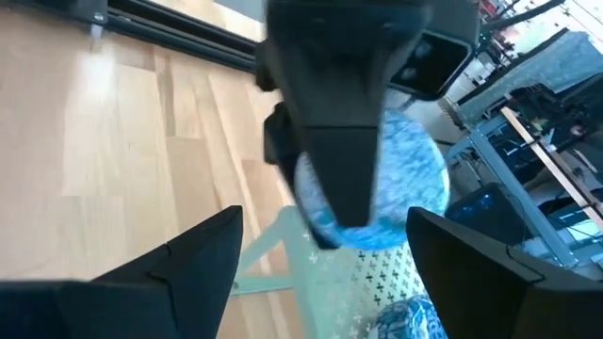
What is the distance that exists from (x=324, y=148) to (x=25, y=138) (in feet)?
0.972

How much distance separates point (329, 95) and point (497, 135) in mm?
2981

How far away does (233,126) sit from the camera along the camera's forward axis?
434mm

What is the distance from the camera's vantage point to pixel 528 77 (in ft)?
9.251

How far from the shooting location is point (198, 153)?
1.218ft

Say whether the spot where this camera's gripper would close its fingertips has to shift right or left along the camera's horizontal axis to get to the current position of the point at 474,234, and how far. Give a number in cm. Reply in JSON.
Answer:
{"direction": "right", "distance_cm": 3.6}

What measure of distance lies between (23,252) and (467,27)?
0.329 metres

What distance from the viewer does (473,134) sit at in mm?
2591

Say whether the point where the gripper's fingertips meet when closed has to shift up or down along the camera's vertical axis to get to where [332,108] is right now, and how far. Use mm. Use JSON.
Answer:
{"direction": "up", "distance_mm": 40}

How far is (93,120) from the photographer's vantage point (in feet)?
1.032

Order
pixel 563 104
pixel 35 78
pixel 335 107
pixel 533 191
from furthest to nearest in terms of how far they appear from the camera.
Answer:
pixel 563 104
pixel 533 191
pixel 35 78
pixel 335 107

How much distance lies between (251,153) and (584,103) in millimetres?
3294

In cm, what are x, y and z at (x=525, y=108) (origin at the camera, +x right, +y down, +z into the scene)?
(199.8, -52.5, 268.6)

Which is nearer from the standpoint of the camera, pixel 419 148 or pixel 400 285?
pixel 419 148

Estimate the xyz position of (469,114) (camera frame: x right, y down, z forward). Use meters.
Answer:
(1.771, -0.559, 3.172)

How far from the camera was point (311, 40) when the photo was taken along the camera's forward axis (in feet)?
0.376

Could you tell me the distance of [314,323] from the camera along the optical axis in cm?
17.8

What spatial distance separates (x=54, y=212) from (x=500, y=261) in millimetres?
307

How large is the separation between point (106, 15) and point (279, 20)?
0.380m

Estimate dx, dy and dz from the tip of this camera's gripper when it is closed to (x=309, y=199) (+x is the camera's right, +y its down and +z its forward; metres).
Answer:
(-0.007, -0.006, 0.017)

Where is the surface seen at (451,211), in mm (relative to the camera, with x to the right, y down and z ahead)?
(1220, 350, 2447)

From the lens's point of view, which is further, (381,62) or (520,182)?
(520,182)

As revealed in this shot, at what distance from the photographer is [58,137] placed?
28.4 centimetres

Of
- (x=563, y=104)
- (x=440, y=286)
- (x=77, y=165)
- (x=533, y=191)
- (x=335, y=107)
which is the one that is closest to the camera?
(x=440, y=286)

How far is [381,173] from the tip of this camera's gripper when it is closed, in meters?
0.030

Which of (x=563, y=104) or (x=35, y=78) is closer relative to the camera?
(x=35, y=78)

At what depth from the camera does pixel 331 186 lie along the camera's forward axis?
109mm
